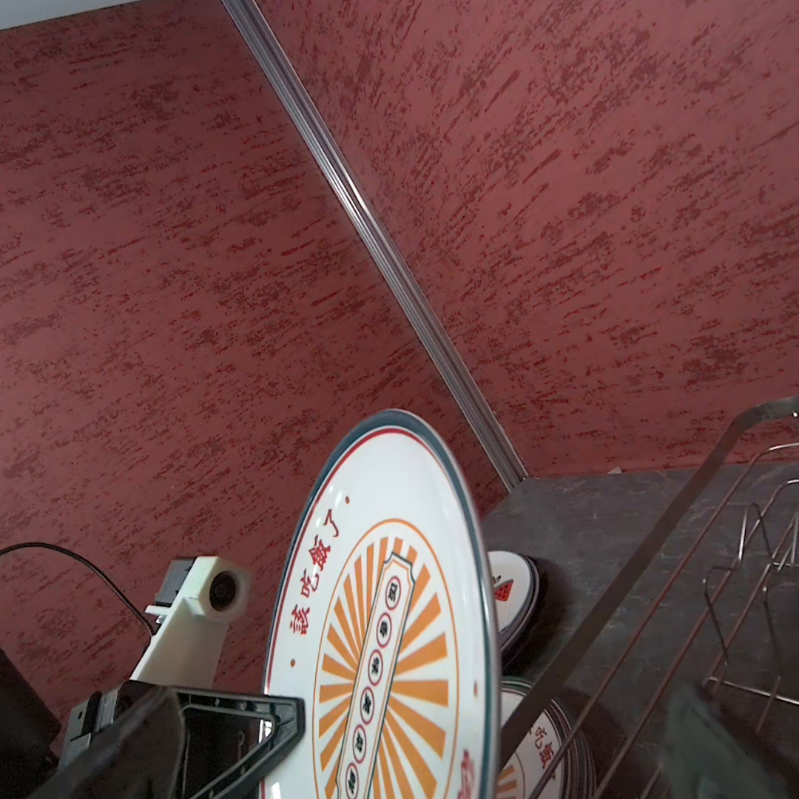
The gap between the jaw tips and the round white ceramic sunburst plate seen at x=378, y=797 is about 3 inches.
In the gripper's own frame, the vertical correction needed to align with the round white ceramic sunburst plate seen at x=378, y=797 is 3 inches down.
